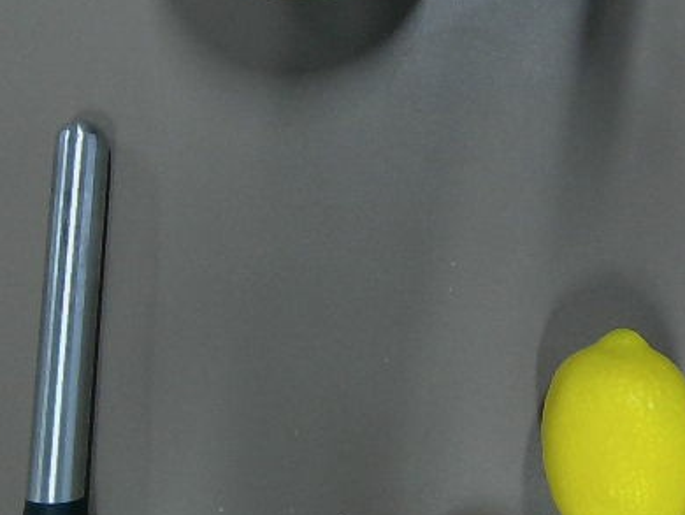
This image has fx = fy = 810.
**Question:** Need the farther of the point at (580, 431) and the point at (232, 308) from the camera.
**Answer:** point at (232, 308)

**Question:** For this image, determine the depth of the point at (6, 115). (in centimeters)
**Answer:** 40.3

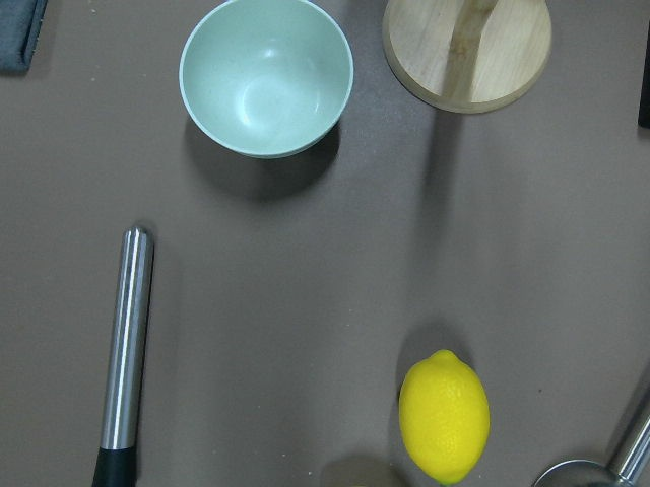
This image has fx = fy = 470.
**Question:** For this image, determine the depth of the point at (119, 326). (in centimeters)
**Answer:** 36.8

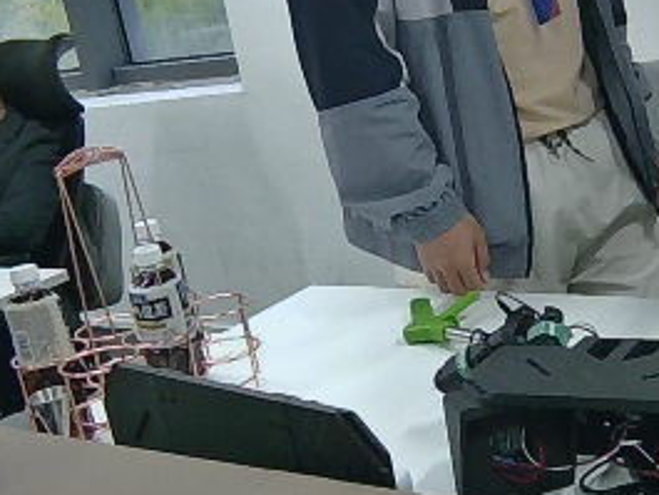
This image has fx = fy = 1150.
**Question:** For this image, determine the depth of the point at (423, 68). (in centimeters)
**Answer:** 159.5

